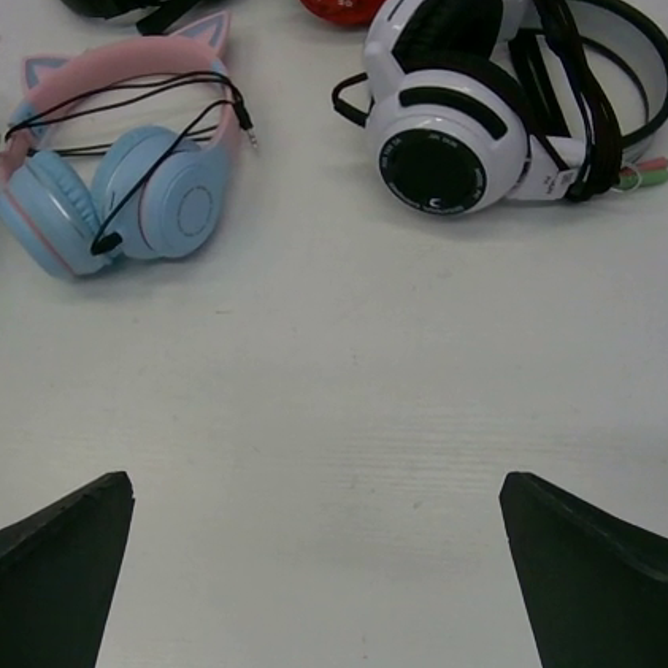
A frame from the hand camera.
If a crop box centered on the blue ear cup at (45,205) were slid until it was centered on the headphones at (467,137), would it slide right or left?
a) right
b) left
a
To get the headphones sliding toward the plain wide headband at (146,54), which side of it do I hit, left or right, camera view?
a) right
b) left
a
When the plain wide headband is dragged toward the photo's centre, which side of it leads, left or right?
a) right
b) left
a
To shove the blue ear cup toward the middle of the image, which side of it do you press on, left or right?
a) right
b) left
b
